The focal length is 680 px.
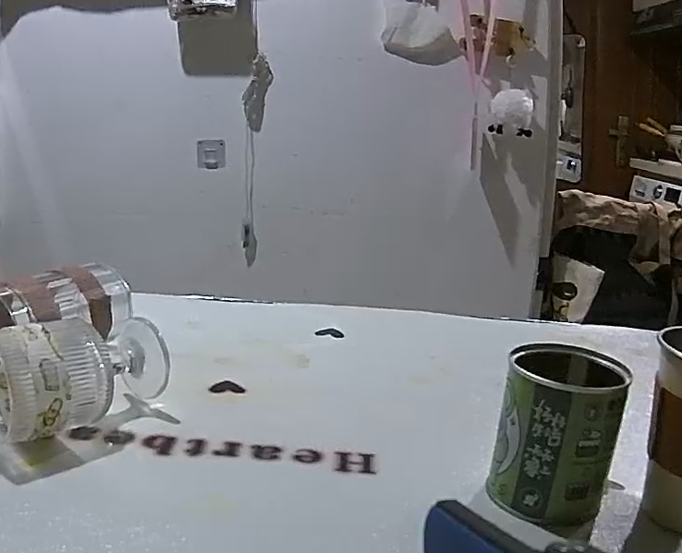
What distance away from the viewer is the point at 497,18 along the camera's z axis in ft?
4.00

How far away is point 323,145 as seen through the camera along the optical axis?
1293 mm

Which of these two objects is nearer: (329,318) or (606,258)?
(329,318)

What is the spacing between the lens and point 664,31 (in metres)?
2.87

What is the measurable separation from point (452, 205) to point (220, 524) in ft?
3.46

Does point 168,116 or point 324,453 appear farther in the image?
point 168,116

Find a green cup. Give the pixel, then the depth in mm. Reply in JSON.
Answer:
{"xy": [559, 435], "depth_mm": 340}

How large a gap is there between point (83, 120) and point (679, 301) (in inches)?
51.70

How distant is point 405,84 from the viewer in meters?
1.26

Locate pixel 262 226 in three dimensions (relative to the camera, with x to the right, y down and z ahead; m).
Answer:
(-0.149, -0.097, 1.328)

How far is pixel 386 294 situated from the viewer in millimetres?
1351

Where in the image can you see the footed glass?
(46,384)

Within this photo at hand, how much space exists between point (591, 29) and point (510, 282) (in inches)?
96.85

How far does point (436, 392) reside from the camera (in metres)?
0.53

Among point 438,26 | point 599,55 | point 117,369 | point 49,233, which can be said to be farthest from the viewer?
point 599,55

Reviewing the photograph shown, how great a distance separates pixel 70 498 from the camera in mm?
334

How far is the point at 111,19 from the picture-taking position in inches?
48.75

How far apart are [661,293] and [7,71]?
1453 mm

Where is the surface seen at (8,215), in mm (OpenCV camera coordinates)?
(-688, -138, 1323)
